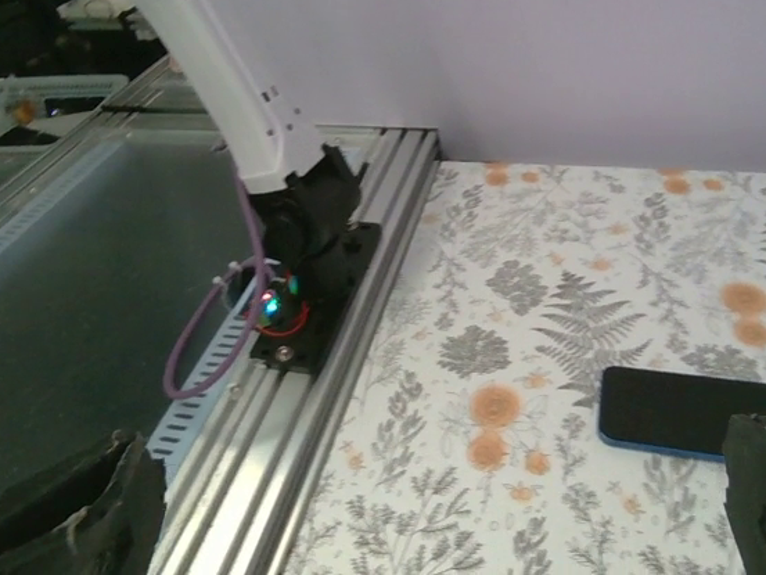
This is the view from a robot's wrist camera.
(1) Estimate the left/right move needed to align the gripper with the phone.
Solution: 167 mm right
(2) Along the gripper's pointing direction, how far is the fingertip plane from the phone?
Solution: ~289 mm
